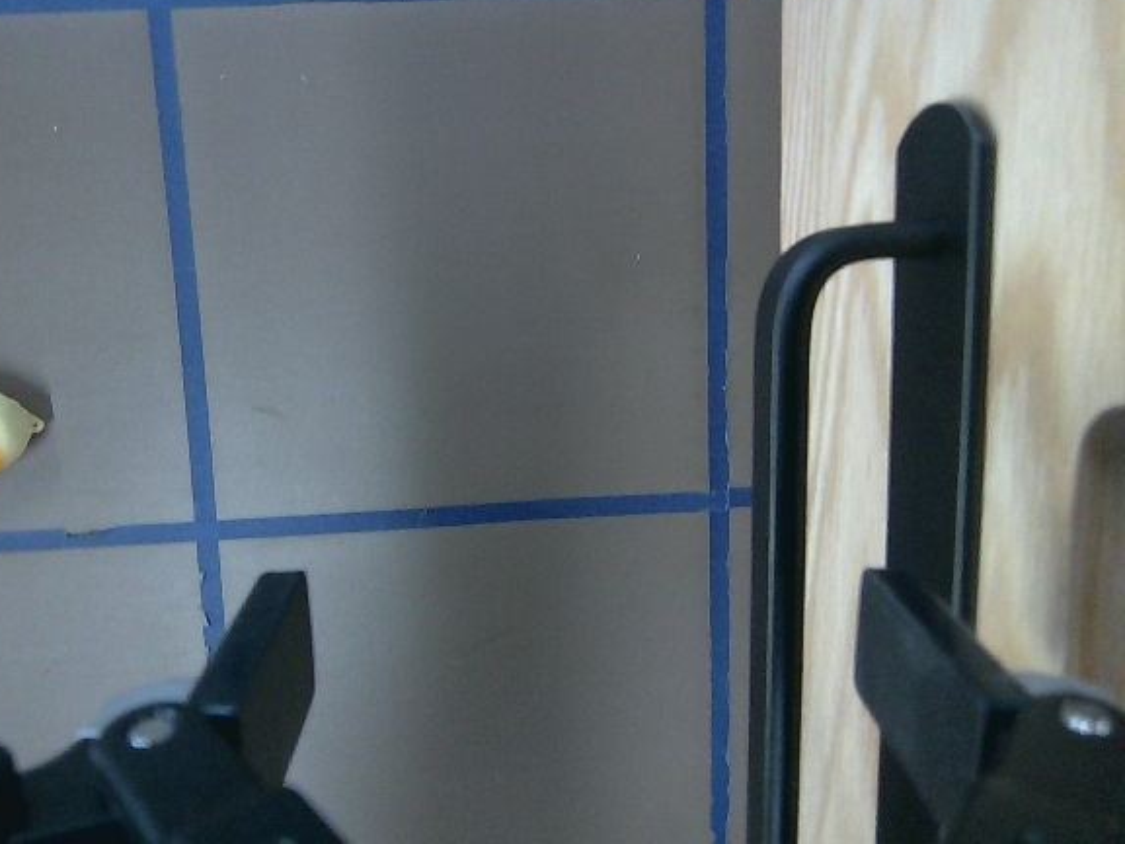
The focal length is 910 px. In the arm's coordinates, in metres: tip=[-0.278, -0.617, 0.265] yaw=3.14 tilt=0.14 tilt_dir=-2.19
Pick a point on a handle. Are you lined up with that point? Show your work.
Handle: at (936, 240)
Where the gripper would land: (511, 404)
Gap right in the picture ≈ 0.077 m
Gap up in the picture ≈ 0.062 m
Picture right, in the arm's axes = (cos(yaw), sin(yaw)) = (cos(3.14), sin(3.14)) = (-1.000, 0.002)
Picture up, in the arm's axes = (-sin(yaw), cos(yaw)) = (-0.002, -1.000)
Move = gap right × picture right + gap up × picture up = 0.077 × (-1.000, 0.002) + 0.062 × (-0.002, -1.000) = (-0.077, -0.062) m
Goal = tip + move = (-0.278, -0.617) + (-0.077, -0.062) = (-0.355, -0.679) m
Length of the move = √((-0.077)² + (-0.062)²) = 0.099 m
Lined up (within 0.02 m)? 0.099 ≥ 0.02, so no
